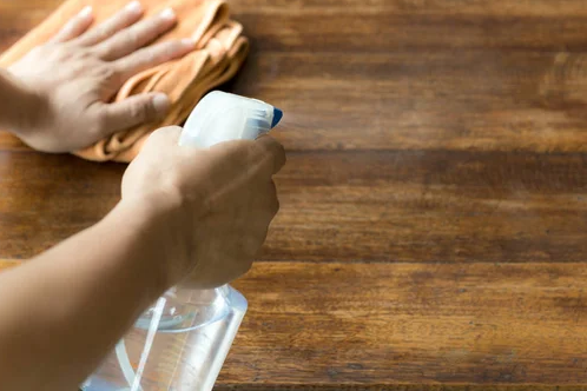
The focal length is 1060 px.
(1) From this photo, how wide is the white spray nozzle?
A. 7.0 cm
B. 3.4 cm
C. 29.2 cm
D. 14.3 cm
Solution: B
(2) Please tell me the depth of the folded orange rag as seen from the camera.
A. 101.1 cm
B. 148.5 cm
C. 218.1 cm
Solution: A
